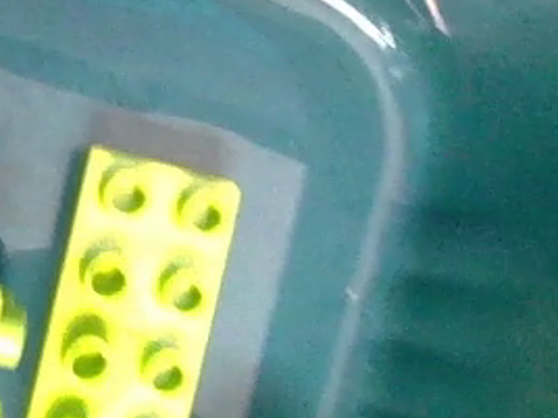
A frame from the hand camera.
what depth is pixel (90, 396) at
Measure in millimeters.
approx. 153 mm
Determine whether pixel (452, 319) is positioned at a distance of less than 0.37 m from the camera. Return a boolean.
true
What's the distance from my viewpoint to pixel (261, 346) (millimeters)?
approx. 180 mm
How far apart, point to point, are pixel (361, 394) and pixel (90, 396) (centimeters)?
approx. 6.7 cm
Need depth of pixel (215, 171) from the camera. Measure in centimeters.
approx. 17.3 cm
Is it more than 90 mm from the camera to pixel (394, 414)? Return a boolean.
true
